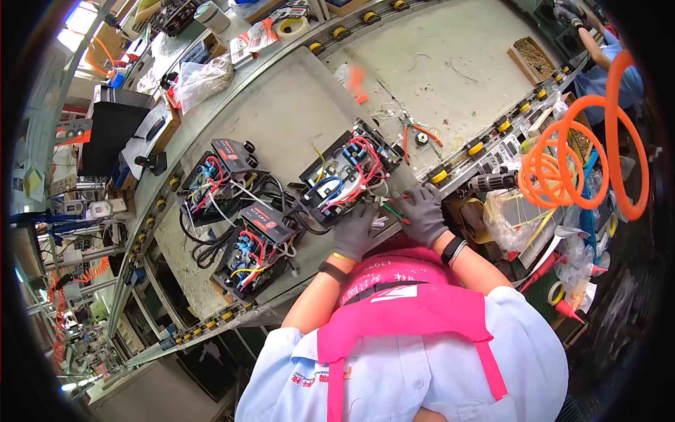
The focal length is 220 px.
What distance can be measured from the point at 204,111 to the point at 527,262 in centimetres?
118.2

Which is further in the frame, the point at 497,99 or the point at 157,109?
the point at 157,109

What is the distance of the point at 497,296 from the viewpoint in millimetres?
275

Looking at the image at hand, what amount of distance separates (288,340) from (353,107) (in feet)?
1.815

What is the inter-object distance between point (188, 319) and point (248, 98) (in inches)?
44.03

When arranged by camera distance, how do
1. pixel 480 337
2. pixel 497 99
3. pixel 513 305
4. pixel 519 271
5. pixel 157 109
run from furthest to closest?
pixel 157 109 → pixel 497 99 → pixel 519 271 → pixel 513 305 → pixel 480 337

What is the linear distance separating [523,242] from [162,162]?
1.198 meters

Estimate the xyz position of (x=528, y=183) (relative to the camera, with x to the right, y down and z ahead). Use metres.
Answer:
(0.247, -0.030, 0.200)

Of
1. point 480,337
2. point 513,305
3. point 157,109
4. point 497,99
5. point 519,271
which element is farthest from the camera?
point 157,109

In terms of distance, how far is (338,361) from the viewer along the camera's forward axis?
0.627 ft

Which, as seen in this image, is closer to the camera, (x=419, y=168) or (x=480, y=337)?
(x=480, y=337)

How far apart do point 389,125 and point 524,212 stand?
0.467 meters

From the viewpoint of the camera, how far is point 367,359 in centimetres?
19.3

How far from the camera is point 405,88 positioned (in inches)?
22.25

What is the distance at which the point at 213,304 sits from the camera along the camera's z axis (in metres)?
0.726

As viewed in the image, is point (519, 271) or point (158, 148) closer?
point (519, 271)

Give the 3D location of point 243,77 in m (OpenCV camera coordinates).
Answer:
(-0.317, -0.426, 0.568)

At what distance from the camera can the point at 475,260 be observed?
353 mm

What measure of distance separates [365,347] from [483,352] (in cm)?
14.0

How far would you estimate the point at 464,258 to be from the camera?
1.202 feet

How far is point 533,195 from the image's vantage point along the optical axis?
0.199m

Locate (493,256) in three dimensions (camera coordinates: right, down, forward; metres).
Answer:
(0.738, 0.237, 0.821)

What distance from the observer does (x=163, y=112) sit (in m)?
0.600
